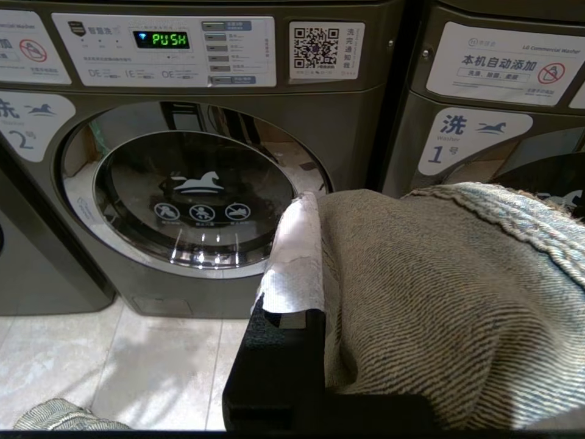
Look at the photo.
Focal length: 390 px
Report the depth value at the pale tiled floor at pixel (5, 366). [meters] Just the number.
1.20
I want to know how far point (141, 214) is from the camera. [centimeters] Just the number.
86
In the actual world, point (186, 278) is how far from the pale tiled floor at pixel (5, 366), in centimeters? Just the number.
66
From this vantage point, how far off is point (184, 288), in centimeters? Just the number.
110
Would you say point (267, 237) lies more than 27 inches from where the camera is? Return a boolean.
true
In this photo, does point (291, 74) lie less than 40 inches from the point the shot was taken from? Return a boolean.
true
